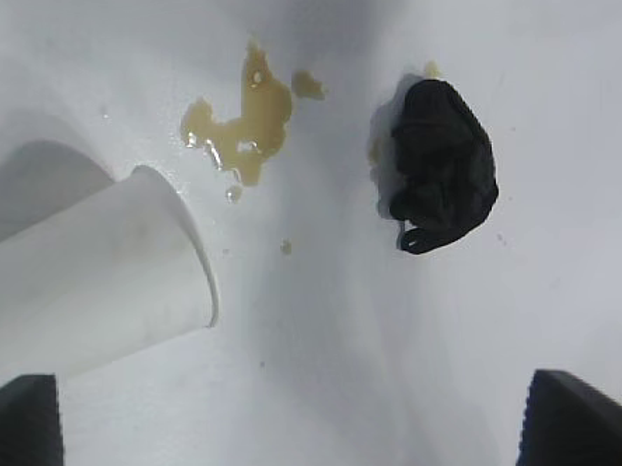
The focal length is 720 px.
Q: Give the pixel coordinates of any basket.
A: The camera can't see the basket from here.
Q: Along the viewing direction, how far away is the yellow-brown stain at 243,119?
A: Roughly 339 mm.
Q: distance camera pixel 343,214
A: The camera is 402 mm from pixel 343,214.
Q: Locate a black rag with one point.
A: 444,167
